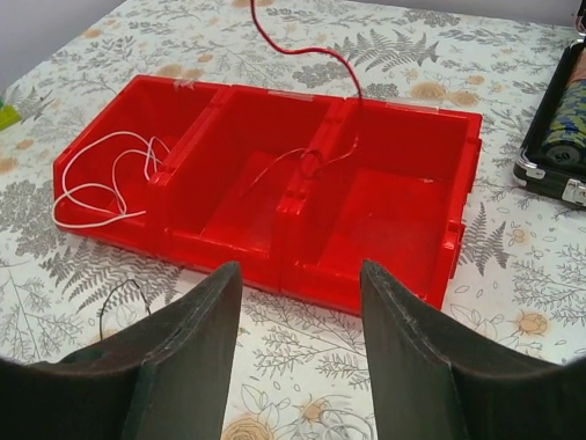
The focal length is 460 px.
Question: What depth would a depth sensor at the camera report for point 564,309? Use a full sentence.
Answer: Point 564,309 has a depth from the camera of 33.6 cm.

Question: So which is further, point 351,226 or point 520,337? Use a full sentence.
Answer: Comparing point 520,337 and point 351,226, the more distant object is point 351,226.

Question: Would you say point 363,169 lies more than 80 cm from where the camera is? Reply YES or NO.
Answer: NO

